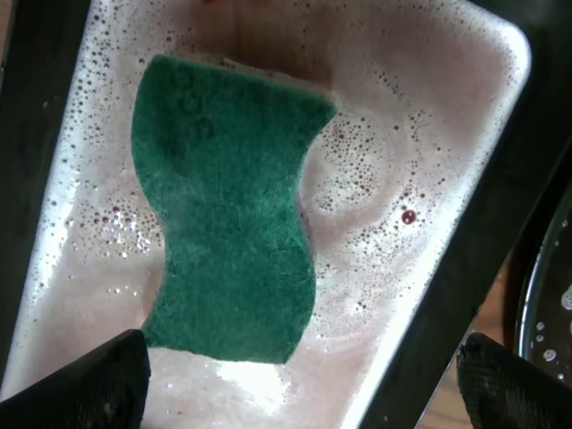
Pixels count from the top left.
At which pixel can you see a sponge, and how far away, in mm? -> x=232, y=204, 147 millimeters
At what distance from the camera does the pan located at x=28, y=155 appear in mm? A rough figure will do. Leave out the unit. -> 162
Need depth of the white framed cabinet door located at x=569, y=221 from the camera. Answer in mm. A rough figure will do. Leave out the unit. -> White framed cabinet door not visible.
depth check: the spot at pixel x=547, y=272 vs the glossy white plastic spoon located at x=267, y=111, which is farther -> No glossy white plastic spoon visible.
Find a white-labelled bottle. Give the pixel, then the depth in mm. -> Not in frame.
